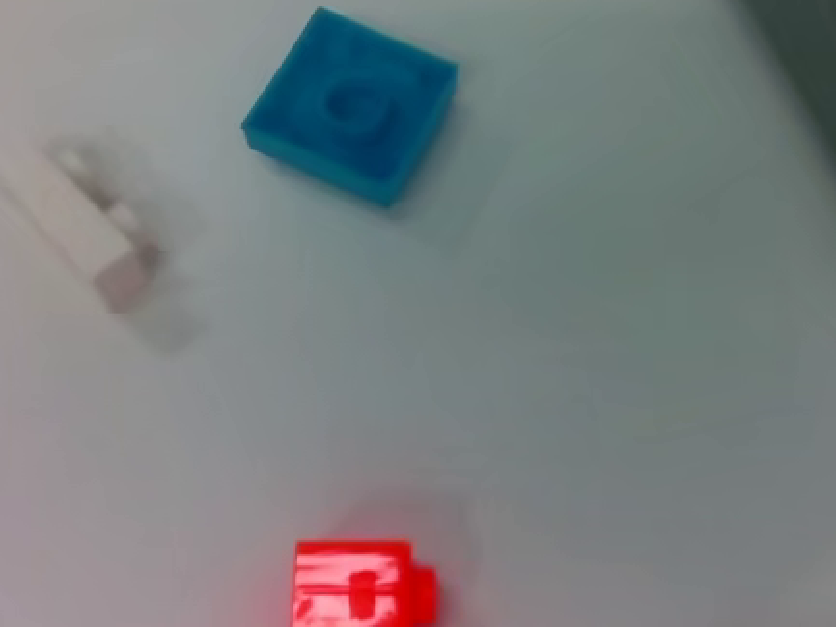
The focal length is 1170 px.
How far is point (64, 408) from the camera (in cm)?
20.8
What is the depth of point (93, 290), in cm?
21.5
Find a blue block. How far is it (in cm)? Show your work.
Location: (352, 110)
Endpoints: (276, 72), (430, 140)
Span in pixels = sqrt((430 - 276)**2 + (140 - 72)**2) = 168 px
Real span ~ 3.3 cm
Distance from the camera = focal length * real span / span in pixels = 1170 * 3.3 / 168 = 23.0 cm
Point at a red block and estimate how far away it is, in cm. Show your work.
Location: (363, 597)
Endpoints: (294, 612), (437, 612)
Span in pixels = 437 - 294 = 143 px
Real span ~ 2.3 cm
Distance from the camera = focal length * real span / span in pixels = 1170 * 2.3 / 143 = 18.8 cm
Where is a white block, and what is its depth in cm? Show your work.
Location: (85, 236)
Endpoints: (53, 243), (96, 204)
Span in pixels = sqrt((96 - 53)**2 + (243 - 204)**2) = 58 px
Real span ~ 1.0 cm
Distance from the camera = focal length * real span / span in pixels = 1170 * 1.0 / 58 = 20.2 cm
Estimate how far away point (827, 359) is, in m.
0.224
